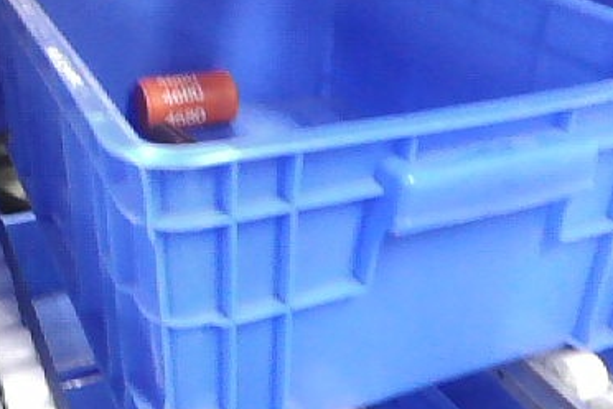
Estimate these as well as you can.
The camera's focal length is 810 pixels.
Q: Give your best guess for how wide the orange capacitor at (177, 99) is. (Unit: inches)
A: 1.7
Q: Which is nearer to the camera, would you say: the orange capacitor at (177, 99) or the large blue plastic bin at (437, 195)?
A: large blue plastic bin
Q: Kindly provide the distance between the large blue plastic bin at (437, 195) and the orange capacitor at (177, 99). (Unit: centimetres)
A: 37.2
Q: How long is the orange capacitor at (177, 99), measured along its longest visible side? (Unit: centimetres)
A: 8.6
